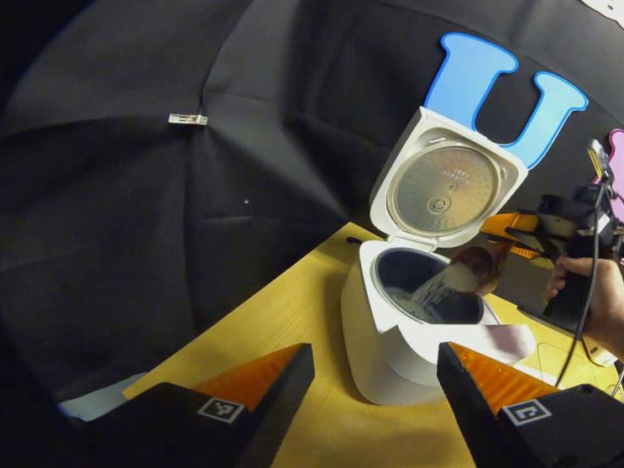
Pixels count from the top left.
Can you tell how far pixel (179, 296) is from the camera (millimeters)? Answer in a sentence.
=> Looking through the camera, pixel (179, 296) is about 716 mm away.
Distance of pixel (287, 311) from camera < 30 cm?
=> nope
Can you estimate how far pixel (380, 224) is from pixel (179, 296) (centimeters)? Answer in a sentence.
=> The 3D distance between pixel (179, 296) and pixel (380, 224) comes to 62.6 cm.
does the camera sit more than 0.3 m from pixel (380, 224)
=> yep
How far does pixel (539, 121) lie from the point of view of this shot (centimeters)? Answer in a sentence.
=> From where the picture was taken, pixel (539, 121) is about 34.3 cm away.
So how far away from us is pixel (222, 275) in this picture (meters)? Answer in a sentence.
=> The range from the camera to pixel (222, 275) is 0.791 m.
